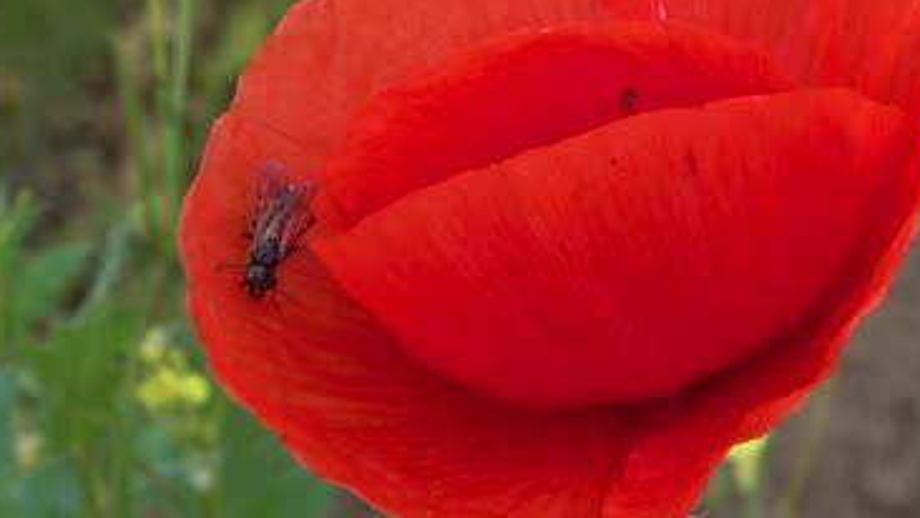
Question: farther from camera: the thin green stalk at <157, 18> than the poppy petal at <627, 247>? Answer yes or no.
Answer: yes

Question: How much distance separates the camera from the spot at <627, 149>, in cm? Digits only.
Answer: 31.4

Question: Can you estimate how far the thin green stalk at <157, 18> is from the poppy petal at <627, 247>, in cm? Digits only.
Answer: 9.9

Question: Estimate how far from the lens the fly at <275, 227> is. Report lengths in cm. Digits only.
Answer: 33.0

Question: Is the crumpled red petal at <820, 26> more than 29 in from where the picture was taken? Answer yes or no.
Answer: no

